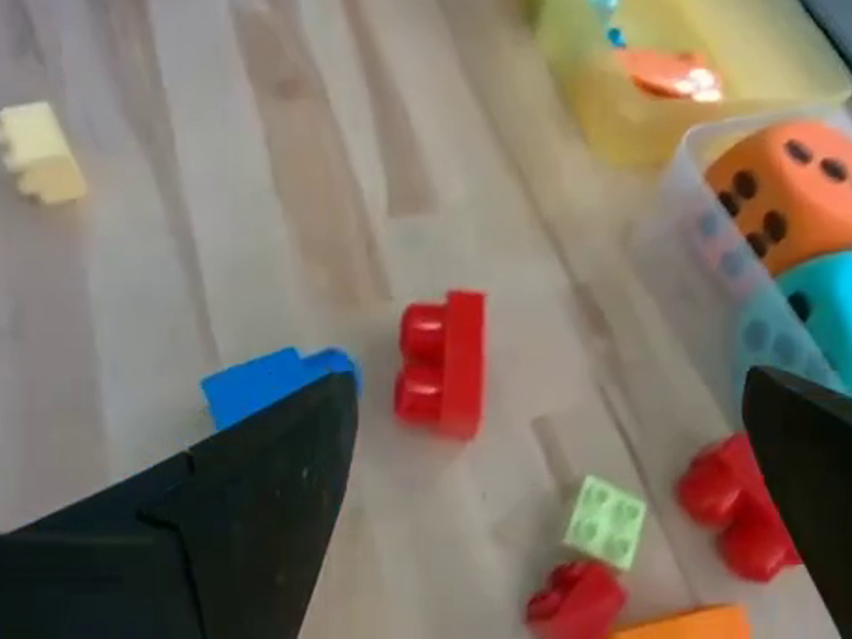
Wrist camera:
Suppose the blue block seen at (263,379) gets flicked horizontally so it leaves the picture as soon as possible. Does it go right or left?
left
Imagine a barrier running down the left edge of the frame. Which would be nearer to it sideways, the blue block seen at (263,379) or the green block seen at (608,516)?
the blue block
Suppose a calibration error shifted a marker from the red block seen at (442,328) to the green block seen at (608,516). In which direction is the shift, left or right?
right
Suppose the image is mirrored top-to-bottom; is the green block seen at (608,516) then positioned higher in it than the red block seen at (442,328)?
yes
